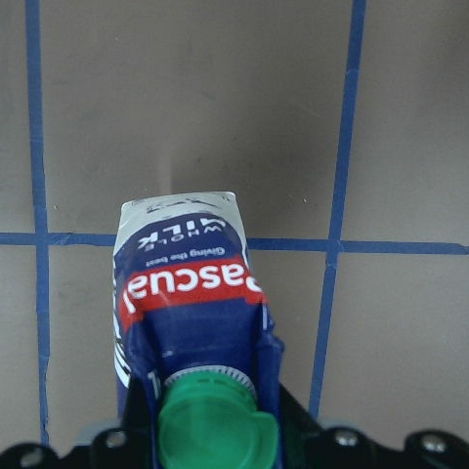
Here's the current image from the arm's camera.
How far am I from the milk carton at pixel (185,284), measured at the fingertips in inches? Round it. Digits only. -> 2
